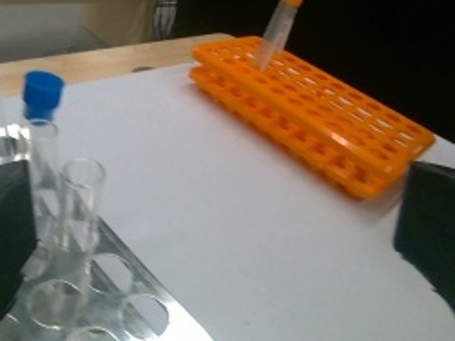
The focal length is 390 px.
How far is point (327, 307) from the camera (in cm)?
25.8
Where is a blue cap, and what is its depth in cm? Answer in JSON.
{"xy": [44, 84], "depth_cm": 16.1}
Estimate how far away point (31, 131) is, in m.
0.168
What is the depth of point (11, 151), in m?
0.199
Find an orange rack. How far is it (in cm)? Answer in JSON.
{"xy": [338, 129], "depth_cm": 35.8}
